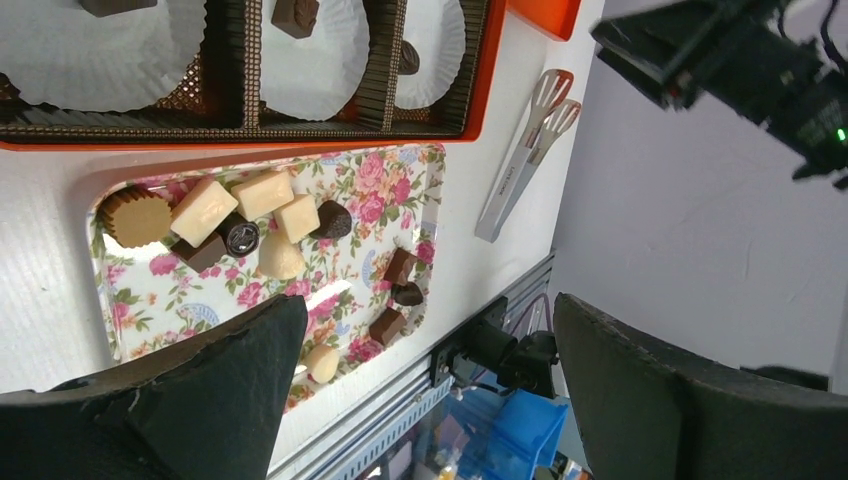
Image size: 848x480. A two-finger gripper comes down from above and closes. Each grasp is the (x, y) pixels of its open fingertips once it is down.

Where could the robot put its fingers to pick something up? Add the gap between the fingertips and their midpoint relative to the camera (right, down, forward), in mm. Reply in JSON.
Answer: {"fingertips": [[374, 293], [415, 241]], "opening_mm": 69, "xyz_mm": [-35, 23, 438]}

